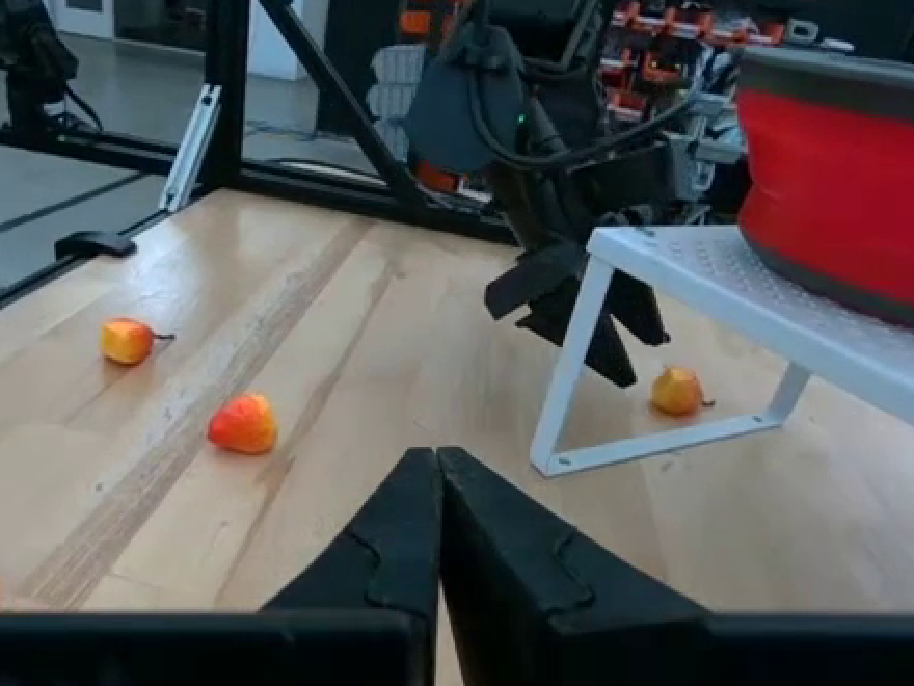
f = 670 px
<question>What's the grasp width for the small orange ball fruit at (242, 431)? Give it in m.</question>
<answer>About 0.034 m.</answer>
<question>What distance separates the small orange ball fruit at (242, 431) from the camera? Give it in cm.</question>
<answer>Somewhere near 34.1 cm.</answer>
